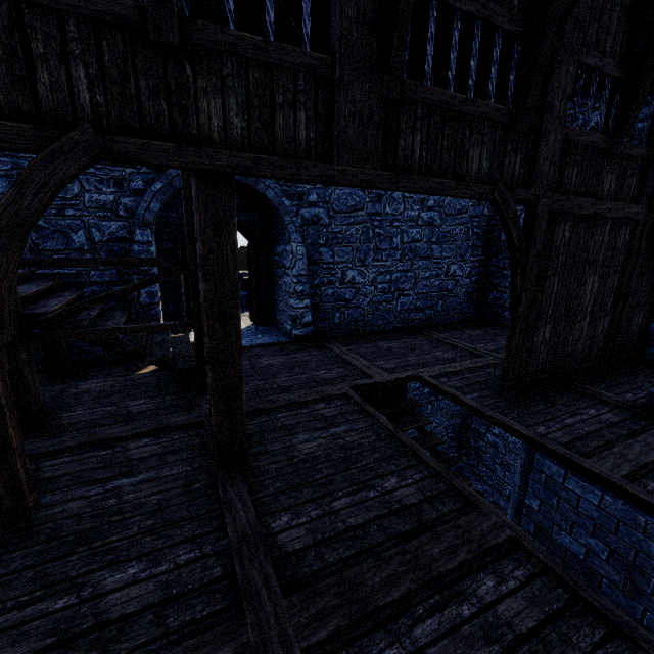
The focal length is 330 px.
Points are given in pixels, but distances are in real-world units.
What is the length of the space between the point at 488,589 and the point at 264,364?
507 centimetres

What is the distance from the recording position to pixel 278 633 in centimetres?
208

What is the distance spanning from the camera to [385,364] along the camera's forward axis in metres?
6.82

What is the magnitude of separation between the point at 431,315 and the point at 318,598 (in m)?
8.65

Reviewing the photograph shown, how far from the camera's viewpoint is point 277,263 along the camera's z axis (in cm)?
848

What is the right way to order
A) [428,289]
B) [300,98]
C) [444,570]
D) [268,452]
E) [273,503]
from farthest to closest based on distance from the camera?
1. [428,289]
2. [268,452]
3. [273,503]
4. [300,98]
5. [444,570]

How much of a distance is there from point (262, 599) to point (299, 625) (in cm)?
32

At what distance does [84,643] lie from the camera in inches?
80.2

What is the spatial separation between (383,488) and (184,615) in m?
1.95

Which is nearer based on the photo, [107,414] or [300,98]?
[300,98]

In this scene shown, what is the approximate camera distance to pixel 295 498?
10.6 ft

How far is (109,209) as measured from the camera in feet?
19.7

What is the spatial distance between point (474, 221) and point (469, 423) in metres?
6.92

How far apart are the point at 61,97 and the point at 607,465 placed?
6179 millimetres

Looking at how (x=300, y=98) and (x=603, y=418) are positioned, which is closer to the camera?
(x=300, y=98)

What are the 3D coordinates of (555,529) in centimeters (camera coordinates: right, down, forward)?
(282, 251, 404)

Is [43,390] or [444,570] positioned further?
[43,390]

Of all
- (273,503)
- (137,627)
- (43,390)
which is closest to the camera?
(137,627)

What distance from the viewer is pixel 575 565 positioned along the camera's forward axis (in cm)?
387

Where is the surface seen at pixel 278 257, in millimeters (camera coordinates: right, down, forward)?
(-1240, -1788, 8352)

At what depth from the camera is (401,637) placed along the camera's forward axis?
211 cm

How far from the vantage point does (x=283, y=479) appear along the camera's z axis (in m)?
3.46

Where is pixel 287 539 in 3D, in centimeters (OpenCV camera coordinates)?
(-33, 180, 278)
